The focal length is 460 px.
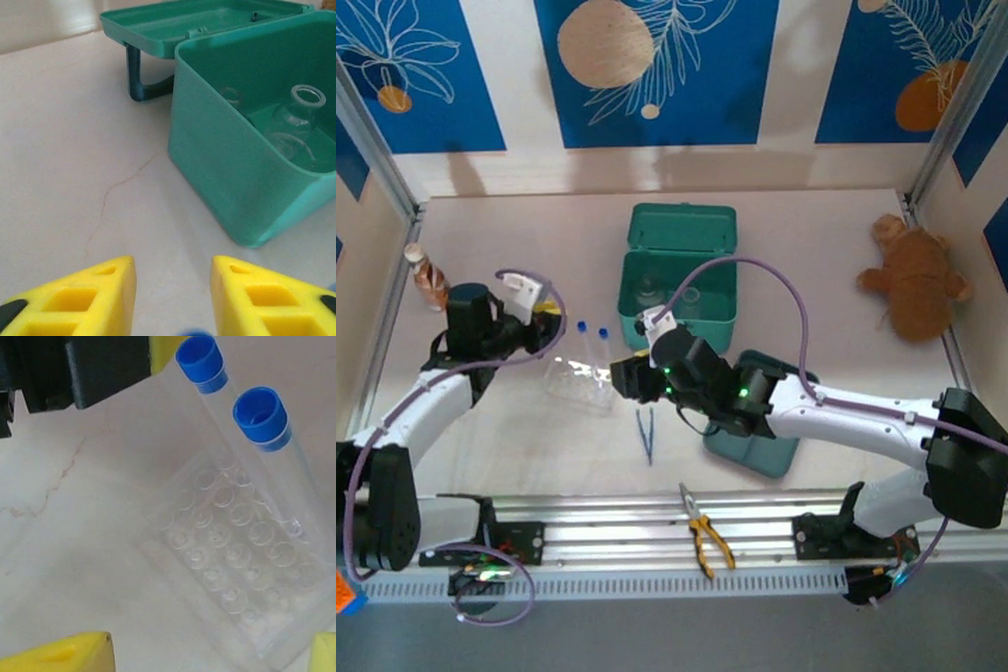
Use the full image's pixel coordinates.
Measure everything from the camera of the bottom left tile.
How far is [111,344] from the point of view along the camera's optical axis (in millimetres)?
180

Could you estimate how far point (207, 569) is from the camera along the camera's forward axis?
0.310 meters

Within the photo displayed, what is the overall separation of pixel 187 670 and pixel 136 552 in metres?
0.095

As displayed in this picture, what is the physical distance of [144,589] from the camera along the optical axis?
32.7 centimetres

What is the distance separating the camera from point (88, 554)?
365 mm

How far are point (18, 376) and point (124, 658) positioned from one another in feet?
0.666

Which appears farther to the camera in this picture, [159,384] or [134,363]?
[159,384]

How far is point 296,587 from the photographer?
27.7cm

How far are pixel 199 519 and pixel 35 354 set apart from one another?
0.181 metres

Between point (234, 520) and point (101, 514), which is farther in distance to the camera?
point (101, 514)

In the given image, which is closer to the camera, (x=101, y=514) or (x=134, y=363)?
(x=134, y=363)

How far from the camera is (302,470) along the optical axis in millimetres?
172

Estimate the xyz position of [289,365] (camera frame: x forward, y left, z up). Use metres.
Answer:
(0.356, -0.097, 0.110)

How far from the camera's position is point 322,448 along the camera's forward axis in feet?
1.019

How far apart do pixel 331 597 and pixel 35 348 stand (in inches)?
8.07

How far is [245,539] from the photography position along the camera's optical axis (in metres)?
0.307

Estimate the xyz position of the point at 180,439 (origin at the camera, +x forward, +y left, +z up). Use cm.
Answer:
(37.4, -1.1, 5.2)

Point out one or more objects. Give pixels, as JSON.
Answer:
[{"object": "clear tube rack", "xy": [255, 563]}]
